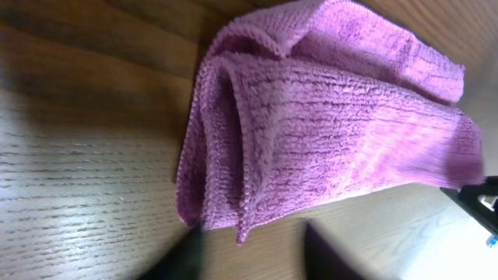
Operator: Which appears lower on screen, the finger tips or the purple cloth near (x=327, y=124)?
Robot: the finger tips
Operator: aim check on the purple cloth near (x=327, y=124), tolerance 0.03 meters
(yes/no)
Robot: no
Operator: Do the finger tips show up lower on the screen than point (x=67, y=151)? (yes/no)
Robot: yes
